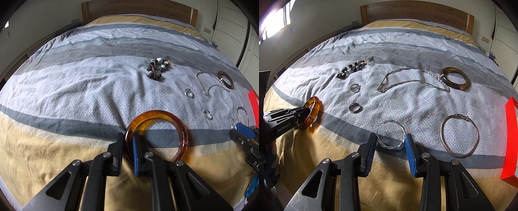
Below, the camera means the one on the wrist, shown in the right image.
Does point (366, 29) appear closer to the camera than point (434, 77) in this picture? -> No.
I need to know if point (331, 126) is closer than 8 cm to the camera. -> No.
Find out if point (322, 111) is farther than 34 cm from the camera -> No.
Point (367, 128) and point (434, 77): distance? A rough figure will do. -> Approximately 17 cm.
